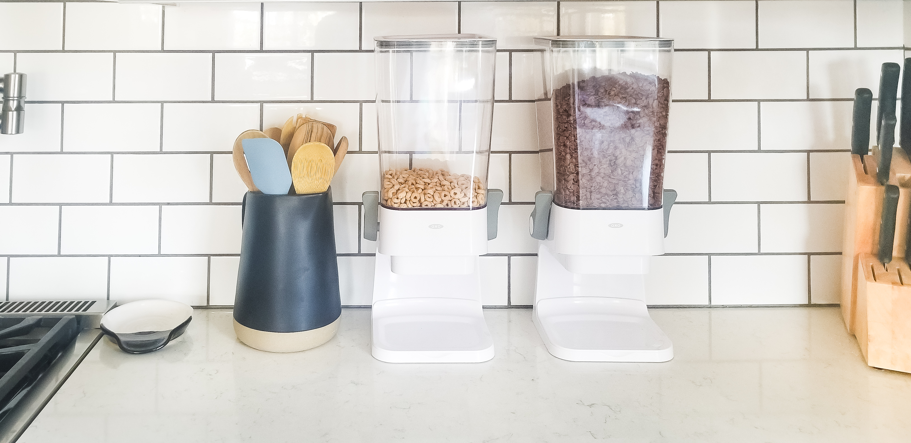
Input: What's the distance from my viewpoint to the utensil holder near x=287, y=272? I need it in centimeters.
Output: Roughly 87 cm from the viewpoint.
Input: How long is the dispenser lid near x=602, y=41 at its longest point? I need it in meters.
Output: Looks like 0.18 m.
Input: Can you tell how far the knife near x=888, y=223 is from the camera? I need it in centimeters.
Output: Estimated at 90 cm.
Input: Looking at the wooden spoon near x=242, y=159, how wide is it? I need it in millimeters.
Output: About 55 mm, judging by the image.
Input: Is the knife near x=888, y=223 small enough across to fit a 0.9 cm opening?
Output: No
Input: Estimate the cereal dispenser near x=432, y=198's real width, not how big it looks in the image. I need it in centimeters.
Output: 18 cm
